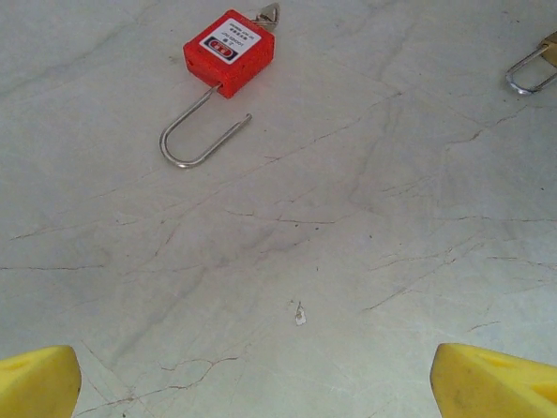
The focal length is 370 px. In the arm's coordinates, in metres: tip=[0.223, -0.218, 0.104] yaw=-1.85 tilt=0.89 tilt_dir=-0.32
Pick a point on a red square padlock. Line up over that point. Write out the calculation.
Red square padlock: at (229, 52)
Where the gripper would land: (245, 380)
Gap right in the image ~ -0.011 m
Gap up in the image ~ 0.185 m
Image right, in the arm's axes = (cos(yaw), sin(yaw)) = (cos(-1.85), sin(-1.85)) = (-0.276, -0.961)
Image up, in the arm's axes = (-sin(yaw), cos(yaw)) = (0.961, -0.276)
Move = gap right * image right + gap up * image up = -0.011 * (-0.276, -0.961) + 0.185 * (0.961, -0.276) = (0.181, -0.040) m
Target = tip + move = (0.223, -0.218) + (0.181, -0.040) = (0.404, -0.258) m
Length of the move = sqrt(0.181**2 + (-0.040)**2) = 0.185 m
Lined up already (within 0.02 m)? 0.185 >= 0.02, so no
